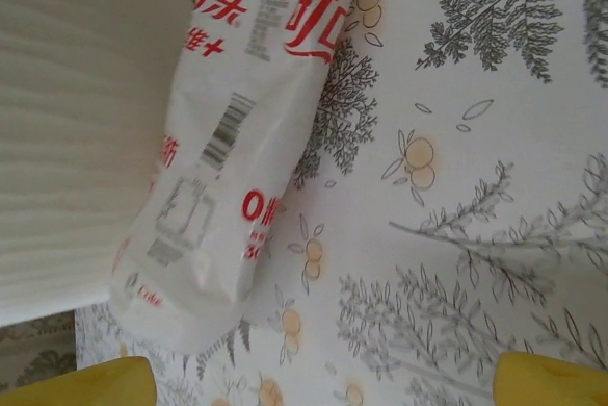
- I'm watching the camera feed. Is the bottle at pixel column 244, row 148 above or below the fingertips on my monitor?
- above
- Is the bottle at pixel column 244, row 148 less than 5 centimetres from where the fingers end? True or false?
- false
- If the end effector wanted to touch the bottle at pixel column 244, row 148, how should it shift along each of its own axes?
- left: 2.9 centimetres, up: 3.1 centimetres, forward: 8.1 centimetres
